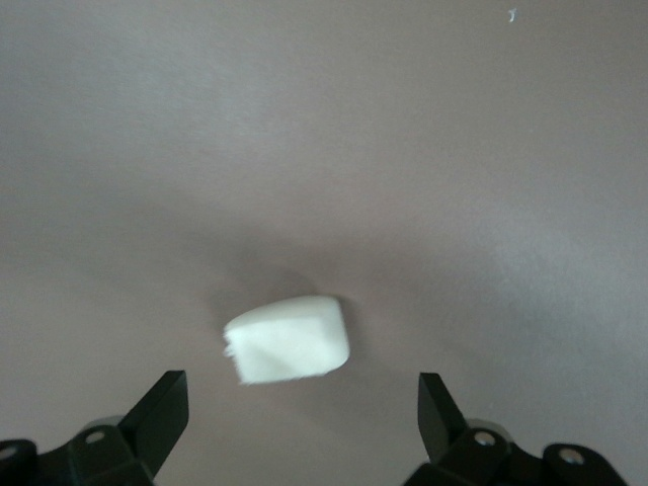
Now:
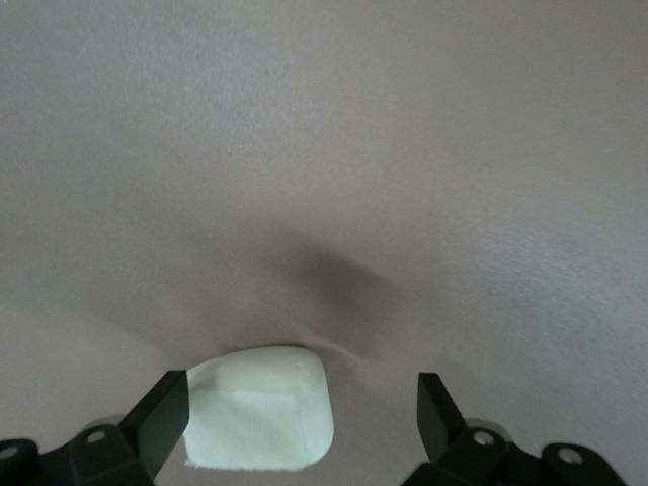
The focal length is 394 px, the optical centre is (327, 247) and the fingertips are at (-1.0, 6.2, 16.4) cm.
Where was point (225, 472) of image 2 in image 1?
[272, 383]
